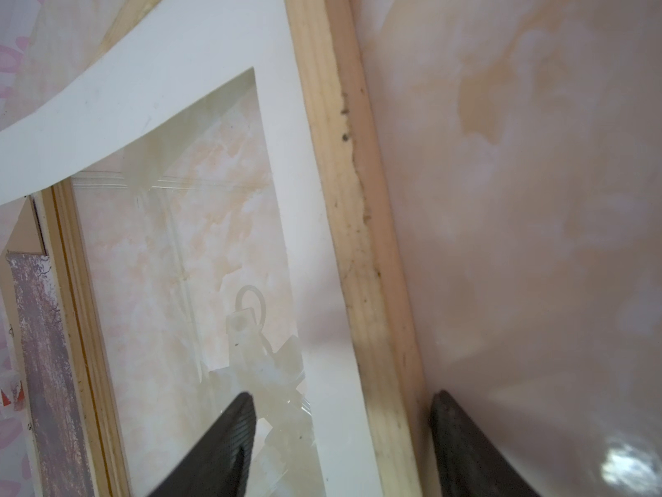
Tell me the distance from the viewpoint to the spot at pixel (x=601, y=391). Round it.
around 7 centimeters
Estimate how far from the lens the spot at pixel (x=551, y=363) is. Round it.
around 8 centimeters
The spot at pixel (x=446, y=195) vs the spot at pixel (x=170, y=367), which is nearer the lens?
the spot at pixel (x=446, y=195)
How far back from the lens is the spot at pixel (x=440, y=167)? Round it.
around 9 centimeters
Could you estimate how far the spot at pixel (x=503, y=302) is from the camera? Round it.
around 8 centimeters
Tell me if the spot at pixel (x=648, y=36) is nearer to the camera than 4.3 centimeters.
no
